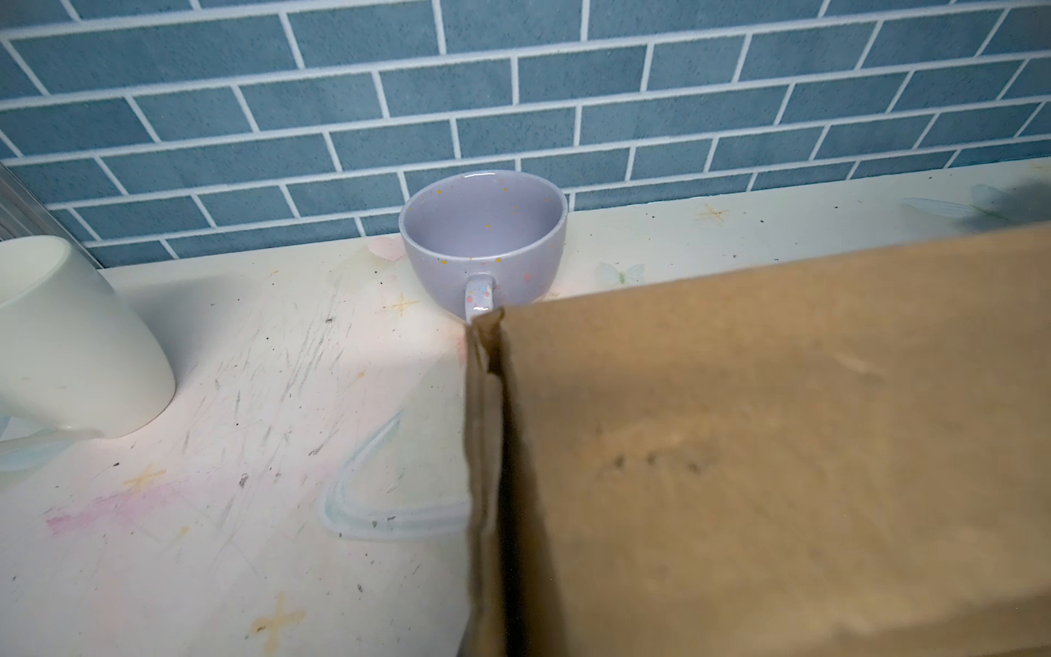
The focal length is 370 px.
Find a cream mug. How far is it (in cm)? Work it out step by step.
Location: (85, 370)
Opposite edges: (87, 261), (87, 437)
Span in the image = 437 − 261 = 176 px
Real span ≈ 10.2 cm
Depth = focal length × real span / span in the image = 370 × 10.2 / 176 = 21.4 cm
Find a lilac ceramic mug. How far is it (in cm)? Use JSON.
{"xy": [483, 224], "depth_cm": 31.8}
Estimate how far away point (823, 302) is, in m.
0.067
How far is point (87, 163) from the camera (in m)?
0.359
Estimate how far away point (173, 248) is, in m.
0.427
